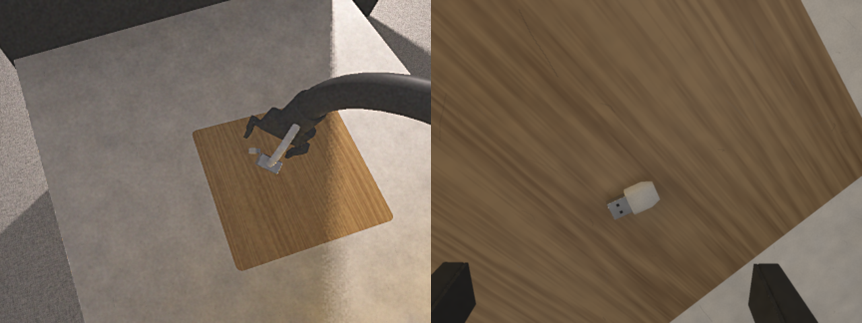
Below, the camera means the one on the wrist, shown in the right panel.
**Question:** What distance is the plug located at (633,199) from the camera at? Tell me briefly.
**Answer:** It's roughly 21 cm from the lens.

**Question:** Tell me the distance from the camera to the point at (552,216). Tell me briefly.
**Answer:** Close to 22 cm.

**Question:** What depth would a depth sensor at the camera report for the point at (857,189)? Tell me briefly.
**Answer:** 25 cm.

**Question:** Find the difference in distance from the camera, the point at (523,302) versus the point at (665,37). Tell me briefly.
**Answer:** 5 cm farther.

**Question:** Estimate the distance between the camera and the point at (672,124). Tell me briefly.
**Answer:** Roughly 21 cm from the viewpoint.

**Question:** What depth would a depth sensor at the camera report for the point at (732,137)? Tell me briefly.
**Answer:** The point at (732,137) sits about 22 cm away.

**Question:** Camera distance of the point at (551,153)? Tell me briefly.
**Answer:** Somewhere near 20 cm.

**Question:** In three-dimensional space, how far apart are the point at (523,302) and the plug located at (633,199)? Tell me briefly.
**Answer:** Estimated: 10 cm.

